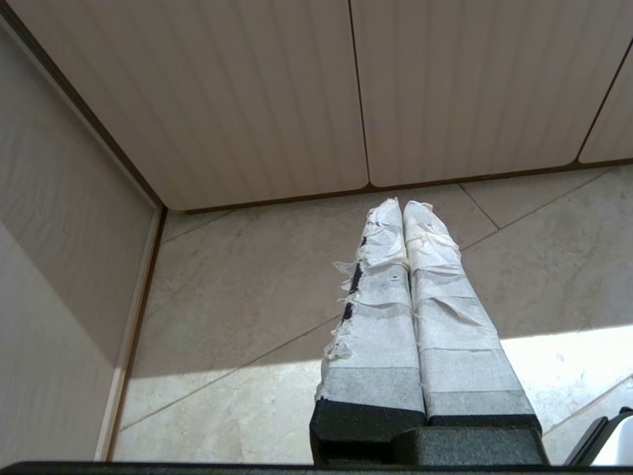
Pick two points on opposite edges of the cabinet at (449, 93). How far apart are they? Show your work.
True size ≈ 42.0 cm
Opposite edges: (361, 93), (604, 93)
Size in the image = 604 − 361 = 243 px
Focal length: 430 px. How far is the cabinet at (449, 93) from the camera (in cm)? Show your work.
Depth = focal length × true size / size in the image = 430 × 42.0 / 243 = 74.3 cm
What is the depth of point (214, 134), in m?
0.729
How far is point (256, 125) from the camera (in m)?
0.722
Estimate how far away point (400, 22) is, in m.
0.585
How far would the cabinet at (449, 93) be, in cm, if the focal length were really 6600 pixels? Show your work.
Depth = focal length × true size / size in the image = 6600 × 42.0 / 243 = 1140.7 cm
